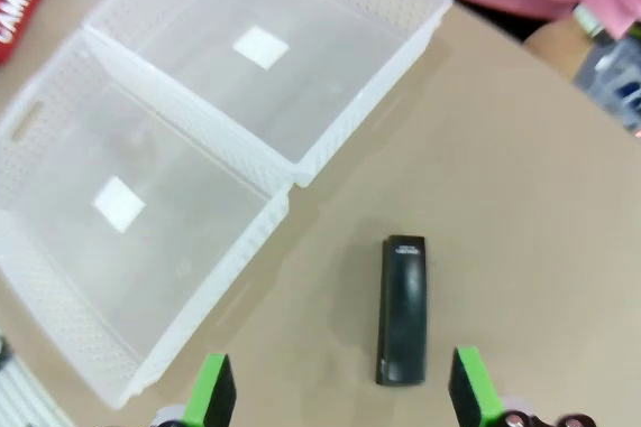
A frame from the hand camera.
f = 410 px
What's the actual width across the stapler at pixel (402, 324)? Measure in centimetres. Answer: 3.3 centimeters
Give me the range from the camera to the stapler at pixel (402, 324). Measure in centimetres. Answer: 27.6 centimeters
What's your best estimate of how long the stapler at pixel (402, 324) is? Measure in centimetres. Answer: 11.1 centimeters
